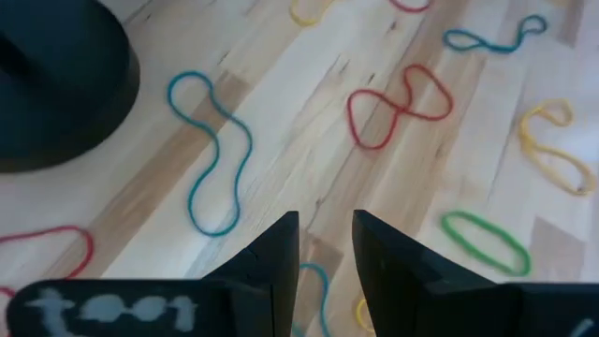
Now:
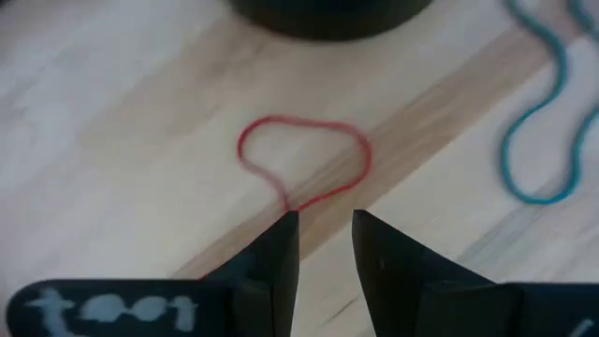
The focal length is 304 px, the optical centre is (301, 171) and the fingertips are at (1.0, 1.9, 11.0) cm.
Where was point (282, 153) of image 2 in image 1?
[13, 263]
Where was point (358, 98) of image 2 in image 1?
[77, 202]
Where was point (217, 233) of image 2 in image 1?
out of view
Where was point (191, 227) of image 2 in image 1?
out of view
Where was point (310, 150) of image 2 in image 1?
[38, 254]
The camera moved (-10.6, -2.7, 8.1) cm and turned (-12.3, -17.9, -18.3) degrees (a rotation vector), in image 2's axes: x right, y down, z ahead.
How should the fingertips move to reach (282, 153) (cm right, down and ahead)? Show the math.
In image 1: (13, 263)
Lens distortion: small
Without the rotation = (13, 263) rotated by (12.3, 17.9, 18.3) degrees = (155, 123)
Parallax in x = 155 - 282 = -127 px
Pixels from centre = 155 - 301 = -146 px
Depth = (focal length * move right - pixels from centre * move ahead) / parallax = (304 * (-10.6) - (-146) * 8.1) / (-127) = (-3222.4 - (-1182.6)) / (-127) = -2039.8 / (-127) = 16.1 cm
Right of the camera = (x - centre x) * depth / focal length = (282 - 301) * 16.1 / 304 = -1.0 cm
Down from the camera = (y - centre y) * depth / focal length = (153 - 171) * 16.1 / 304 = -1.0 cm
From the fingertips = (right, down, depth) - fingertips = (-1.0, -1.0, 16.1) - (1.0, 1.9, 11.0) = (-2.0, -2.9, 5.1) cm
Is that point where the fingertips would close? no
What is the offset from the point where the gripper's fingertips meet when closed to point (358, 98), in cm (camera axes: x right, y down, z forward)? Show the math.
In image 1: (77, 202)
Lens distortion: small
Without the rotation = (77, 202) rotated by (12.3, 17.9, 18.3) degrees = (206, 88)
Parallax in x = 206 - 358 = -152 px
Pixels from centre = 206 - 301 = -95 px
Depth = (focal length * move right - pixels from centre * move ahead) / parallax = (304 * (-10.6) - (-95) * 8.1) / (-152) = (-3222.4 - (-769.5)) / (-152) = -2452.9 / (-152) = 16.1 cm
Right of the camera = (x - centre x) * depth / focal length = (358 - 301) * 16.1 / 304 = 3.0 cm
Down from the camera = (y - centre y) * depth / focal length = (98 - 171) * 16.1 / 304 = -3.9 cm
From the fingertips = (right, down, depth) - fingertips = (3.0, -3.9, 16.1) - (1.0, 1.9, 11.0) = (2.0, -5.8, 5.1) cm
Is that point where the fingertips would close? no
